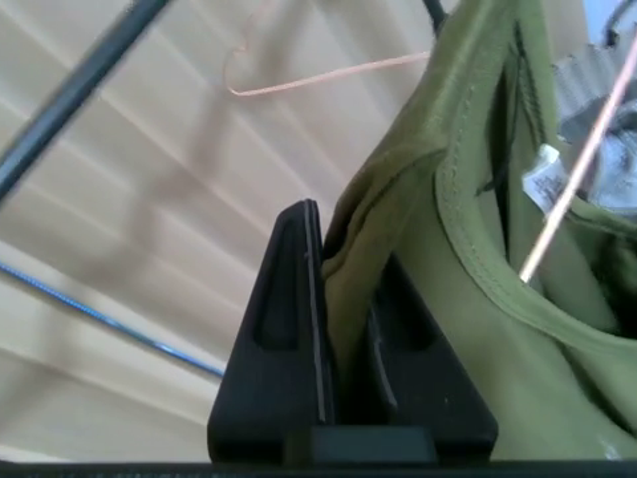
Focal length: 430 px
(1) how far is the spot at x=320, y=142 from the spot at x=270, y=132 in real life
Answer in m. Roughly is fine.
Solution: Around 0.18 m.
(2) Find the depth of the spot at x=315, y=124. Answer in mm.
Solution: The depth is 828 mm.
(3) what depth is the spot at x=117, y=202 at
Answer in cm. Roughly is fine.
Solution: The depth is 60 cm.
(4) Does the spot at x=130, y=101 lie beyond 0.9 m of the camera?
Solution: No
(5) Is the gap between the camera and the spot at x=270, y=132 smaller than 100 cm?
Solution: Yes
